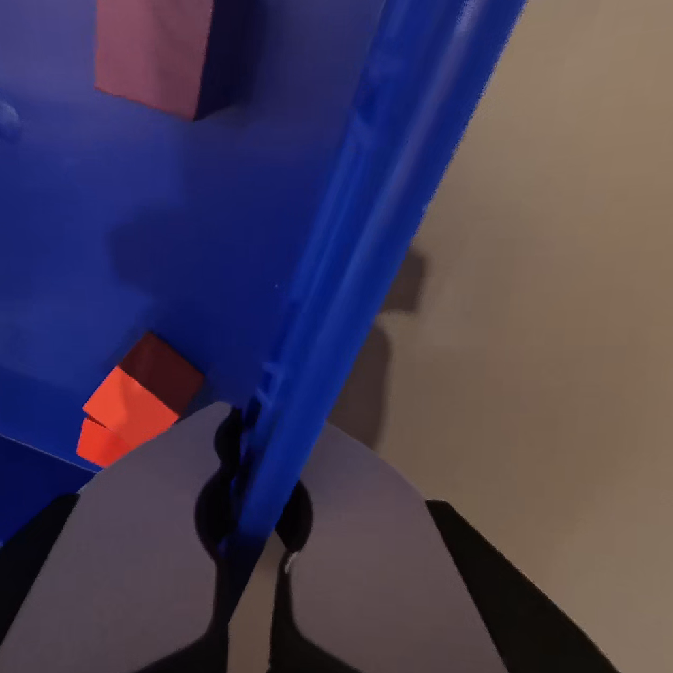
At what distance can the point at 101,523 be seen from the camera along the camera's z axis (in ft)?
0.261

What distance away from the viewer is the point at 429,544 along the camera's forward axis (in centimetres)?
8.4

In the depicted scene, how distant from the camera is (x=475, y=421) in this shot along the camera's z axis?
194 mm

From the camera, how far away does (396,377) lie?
7.44 inches

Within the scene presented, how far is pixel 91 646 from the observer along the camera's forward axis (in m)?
0.058

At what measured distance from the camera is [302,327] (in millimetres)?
93

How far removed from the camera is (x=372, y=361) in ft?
0.615

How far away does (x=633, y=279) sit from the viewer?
168 mm

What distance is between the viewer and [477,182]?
16.1cm
